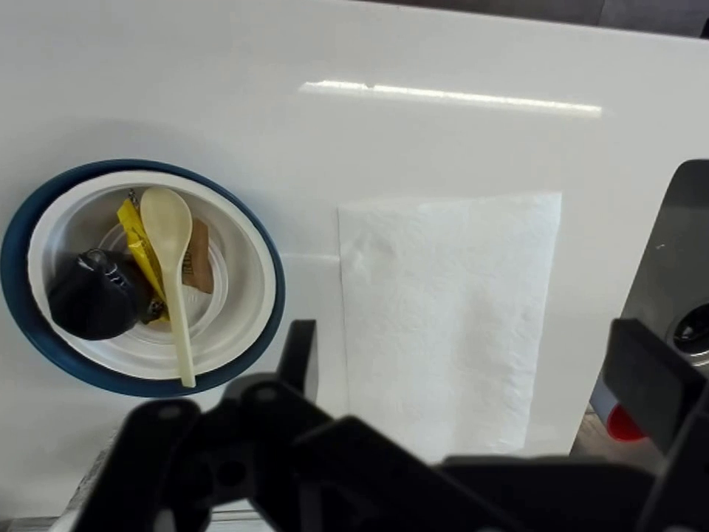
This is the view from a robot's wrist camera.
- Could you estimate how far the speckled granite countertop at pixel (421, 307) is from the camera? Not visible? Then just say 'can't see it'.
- can't see it
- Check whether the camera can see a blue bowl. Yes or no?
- yes
